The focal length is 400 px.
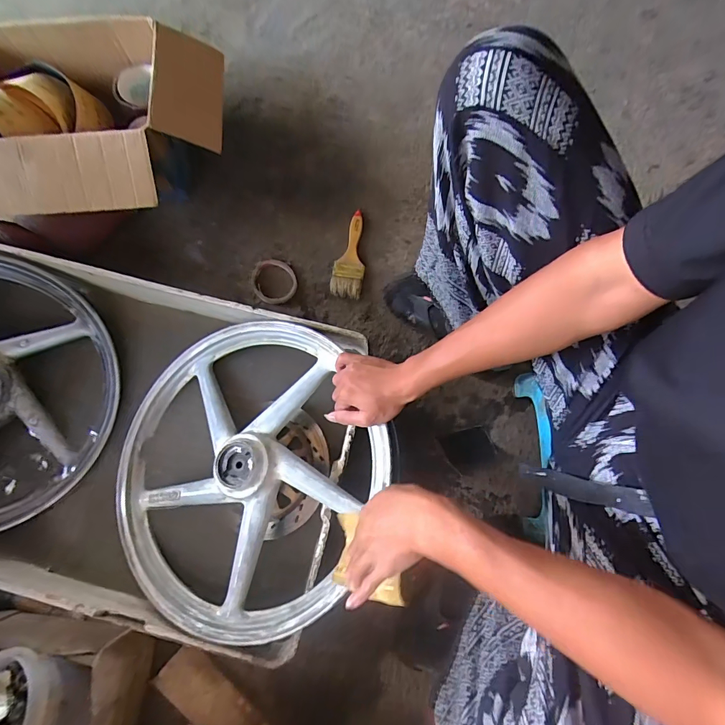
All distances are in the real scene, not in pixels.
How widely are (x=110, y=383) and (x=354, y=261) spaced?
487mm

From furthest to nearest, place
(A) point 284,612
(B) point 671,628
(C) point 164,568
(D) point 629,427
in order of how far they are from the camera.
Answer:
1. (C) point 164,568
2. (A) point 284,612
3. (D) point 629,427
4. (B) point 671,628

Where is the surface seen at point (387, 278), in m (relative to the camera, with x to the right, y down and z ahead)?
(0.049, -0.164, 0.784)

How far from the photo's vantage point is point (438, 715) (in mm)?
502

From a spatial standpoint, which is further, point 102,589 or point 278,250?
point 278,250

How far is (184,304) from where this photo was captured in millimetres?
682

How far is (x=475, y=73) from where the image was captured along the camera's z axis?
1.082 ft

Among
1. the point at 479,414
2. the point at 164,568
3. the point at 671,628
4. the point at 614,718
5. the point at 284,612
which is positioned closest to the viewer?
the point at 671,628

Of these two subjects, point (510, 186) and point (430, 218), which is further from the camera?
point (430, 218)

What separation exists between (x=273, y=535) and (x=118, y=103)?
812 mm

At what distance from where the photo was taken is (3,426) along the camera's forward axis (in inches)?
25.47

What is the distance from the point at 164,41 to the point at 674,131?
1052 mm

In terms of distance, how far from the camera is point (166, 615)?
55.9 cm

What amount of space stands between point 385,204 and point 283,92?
0.33 m

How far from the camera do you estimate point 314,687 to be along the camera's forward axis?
0.63 metres

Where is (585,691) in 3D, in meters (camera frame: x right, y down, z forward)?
(0.196, 0.289, 0.355)

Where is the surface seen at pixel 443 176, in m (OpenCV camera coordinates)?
(0.087, -0.200, 0.434)

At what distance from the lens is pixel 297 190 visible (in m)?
0.80

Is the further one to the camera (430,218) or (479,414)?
(479,414)

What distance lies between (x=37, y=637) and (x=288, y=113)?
1.02 metres

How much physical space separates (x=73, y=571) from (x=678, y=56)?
1658 mm

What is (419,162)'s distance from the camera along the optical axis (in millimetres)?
835

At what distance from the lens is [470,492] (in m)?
0.69
